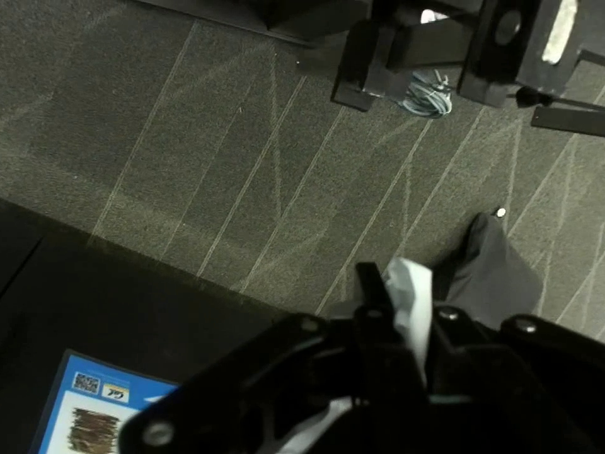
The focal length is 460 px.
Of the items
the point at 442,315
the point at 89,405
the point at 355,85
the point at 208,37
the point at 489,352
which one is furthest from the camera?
the point at 208,37

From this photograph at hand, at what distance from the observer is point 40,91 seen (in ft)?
2.661

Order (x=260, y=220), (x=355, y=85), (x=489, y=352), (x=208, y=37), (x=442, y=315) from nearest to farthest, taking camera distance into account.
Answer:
(x=489, y=352)
(x=442, y=315)
(x=355, y=85)
(x=208, y=37)
(x=260, y=220)

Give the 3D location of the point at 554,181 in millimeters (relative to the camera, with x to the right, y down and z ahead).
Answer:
(648, -118, 1193)

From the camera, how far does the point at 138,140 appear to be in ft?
2.888

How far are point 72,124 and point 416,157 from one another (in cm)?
71.7

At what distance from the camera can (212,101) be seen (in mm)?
895

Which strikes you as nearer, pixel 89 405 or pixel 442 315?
pixel 442 315

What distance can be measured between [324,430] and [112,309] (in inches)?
26.08

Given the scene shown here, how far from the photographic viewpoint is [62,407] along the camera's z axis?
46.0 centimetres

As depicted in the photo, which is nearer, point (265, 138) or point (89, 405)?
point (89, 405)

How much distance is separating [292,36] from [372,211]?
0.421m

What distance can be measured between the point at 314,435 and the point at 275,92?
868 millimetres

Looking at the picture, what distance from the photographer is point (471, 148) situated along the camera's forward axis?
1097 millimetres

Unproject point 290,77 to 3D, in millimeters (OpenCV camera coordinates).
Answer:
(-25, -298, 922)

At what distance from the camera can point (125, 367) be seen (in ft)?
1.870

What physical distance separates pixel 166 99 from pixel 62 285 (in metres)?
0.392

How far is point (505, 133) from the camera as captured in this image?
43.71 inches

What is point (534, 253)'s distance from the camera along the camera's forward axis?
1.254 metres

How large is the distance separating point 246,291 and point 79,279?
16.00 inches

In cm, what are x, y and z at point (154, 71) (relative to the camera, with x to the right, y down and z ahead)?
(-27.2, -28.5, 85.0)

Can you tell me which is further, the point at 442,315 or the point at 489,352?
the point at 442,315

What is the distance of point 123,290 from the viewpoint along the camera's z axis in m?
0.754
